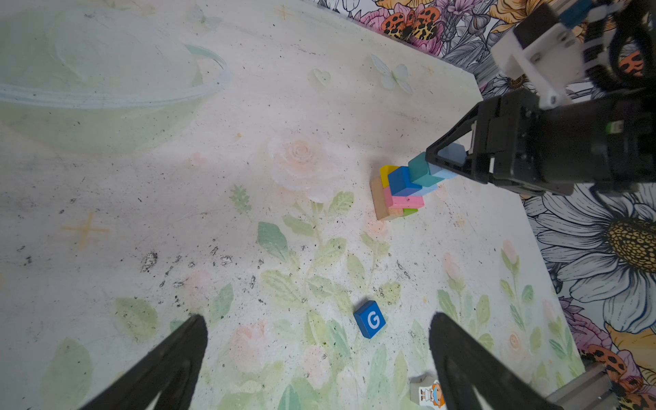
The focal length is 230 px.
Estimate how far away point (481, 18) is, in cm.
57.5
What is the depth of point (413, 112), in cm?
49.0
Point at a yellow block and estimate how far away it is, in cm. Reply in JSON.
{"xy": [388, 168], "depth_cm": 34.0}
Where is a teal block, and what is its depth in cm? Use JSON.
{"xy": [422, 178], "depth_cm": 29.0}
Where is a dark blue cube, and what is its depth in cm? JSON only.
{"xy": [370, 319], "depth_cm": 28.4}
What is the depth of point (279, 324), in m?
0.255
